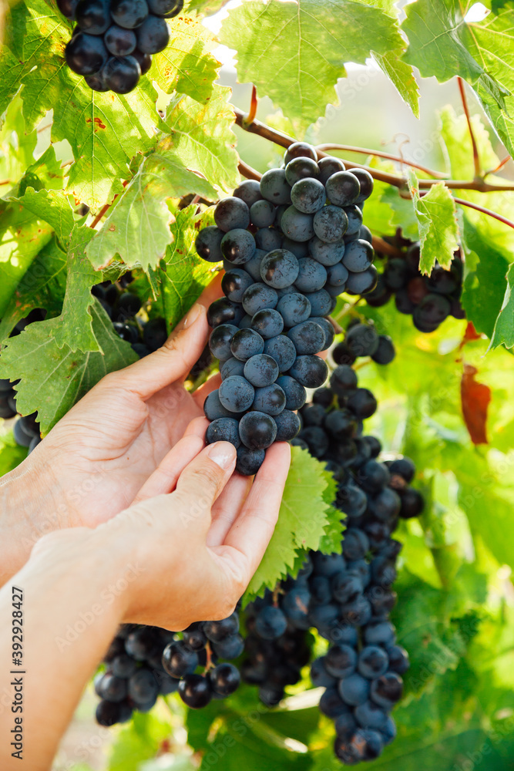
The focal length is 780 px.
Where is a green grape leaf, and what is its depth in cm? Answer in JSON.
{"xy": [295, 520], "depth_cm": 47.4}
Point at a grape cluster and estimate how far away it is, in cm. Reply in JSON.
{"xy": [346, 574], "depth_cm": 54.2}
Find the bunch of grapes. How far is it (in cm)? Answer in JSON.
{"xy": [281, 293], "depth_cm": 42.5}
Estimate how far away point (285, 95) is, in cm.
40.7
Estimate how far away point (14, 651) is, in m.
0.338
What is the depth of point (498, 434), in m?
0.594
